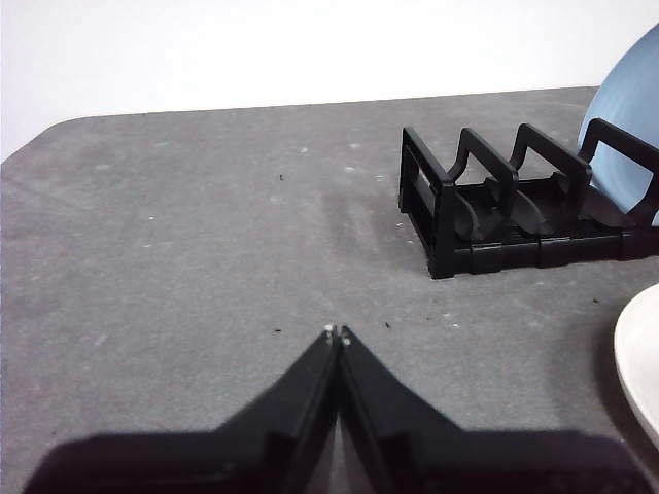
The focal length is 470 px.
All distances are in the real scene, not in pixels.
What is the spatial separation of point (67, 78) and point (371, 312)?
629 mm

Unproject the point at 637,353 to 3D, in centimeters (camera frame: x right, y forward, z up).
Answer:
(16.8, 26.3, -5.9)

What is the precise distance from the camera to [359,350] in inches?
4.45

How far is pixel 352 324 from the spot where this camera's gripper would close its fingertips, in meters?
0.18

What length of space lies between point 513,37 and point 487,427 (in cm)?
66.6

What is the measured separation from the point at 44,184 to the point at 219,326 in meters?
0.34

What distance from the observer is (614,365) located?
273 mm

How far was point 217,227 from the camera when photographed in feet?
1.38

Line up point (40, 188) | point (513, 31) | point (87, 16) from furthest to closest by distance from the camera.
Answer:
point (513, 31) > point (87, 16) > point (40, 188)

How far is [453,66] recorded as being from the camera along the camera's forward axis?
738 mm

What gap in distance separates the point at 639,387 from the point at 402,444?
24.1cm

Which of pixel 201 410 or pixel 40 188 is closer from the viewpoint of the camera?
pixel 201 410

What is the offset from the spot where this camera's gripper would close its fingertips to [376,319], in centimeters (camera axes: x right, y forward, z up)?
(2.6, 17.9, -2.1)

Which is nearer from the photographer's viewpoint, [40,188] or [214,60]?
[40,188]

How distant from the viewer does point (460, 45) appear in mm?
723

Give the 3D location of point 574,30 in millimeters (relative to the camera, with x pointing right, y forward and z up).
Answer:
(366, 727, 337)

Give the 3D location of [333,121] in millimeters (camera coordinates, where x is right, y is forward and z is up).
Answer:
(-6, 660, 178)

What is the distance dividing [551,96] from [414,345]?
1.948ft

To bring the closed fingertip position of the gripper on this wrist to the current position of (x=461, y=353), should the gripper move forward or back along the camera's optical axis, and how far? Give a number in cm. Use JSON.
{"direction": "forward", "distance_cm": 15.1}

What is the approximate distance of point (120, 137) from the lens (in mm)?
632

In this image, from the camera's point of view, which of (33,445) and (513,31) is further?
(513,31)

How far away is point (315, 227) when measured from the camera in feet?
1.36

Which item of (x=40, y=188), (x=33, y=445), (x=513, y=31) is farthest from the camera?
(x=513, y=31)

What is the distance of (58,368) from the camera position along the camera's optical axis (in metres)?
0.28

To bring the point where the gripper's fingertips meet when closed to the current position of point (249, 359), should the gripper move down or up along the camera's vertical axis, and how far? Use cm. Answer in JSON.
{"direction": "down", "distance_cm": 4.1}

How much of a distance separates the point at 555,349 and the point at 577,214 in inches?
4.27

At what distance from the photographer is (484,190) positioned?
0.42 meters
